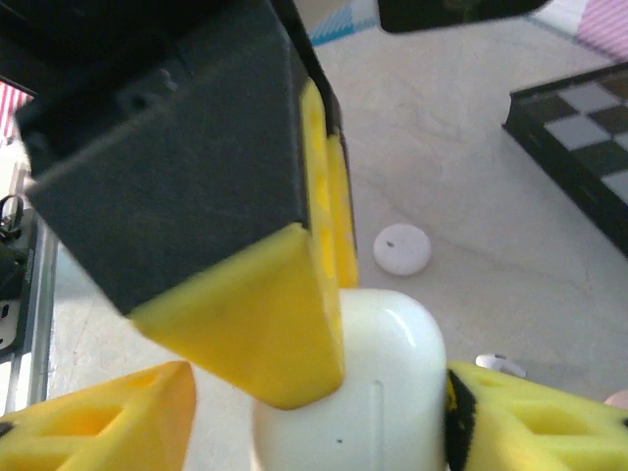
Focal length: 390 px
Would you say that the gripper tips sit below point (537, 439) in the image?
No.

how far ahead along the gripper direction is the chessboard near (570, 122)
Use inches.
Looks like 12.1 inches.

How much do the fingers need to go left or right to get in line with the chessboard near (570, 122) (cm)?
24.5 centimeters to the right or so.

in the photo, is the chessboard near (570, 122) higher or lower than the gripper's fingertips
In the photo, the chessboard near (570, 122) appears higher than the gripper's fingertips.

